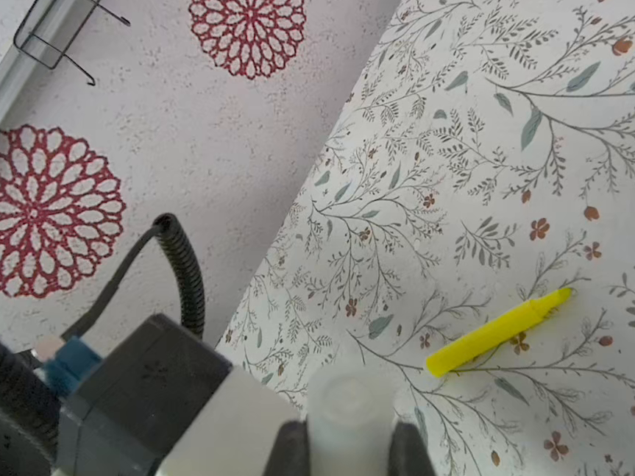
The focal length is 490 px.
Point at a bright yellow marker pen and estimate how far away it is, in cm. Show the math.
Location: (534, 309)
Opposite edges: (428, 369), (571, 292)
Apparent size = √((571 − 428)² + (369 − 292)²) = 162 px
Actual size ≈ 11.7 cm
Distance from the camera = focal length × actual size ÷ apparent size = 490 × 11.7 ÷ 162 = 35.4 cm
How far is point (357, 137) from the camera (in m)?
0.652
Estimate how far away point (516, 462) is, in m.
0.306
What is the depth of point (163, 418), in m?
0.100
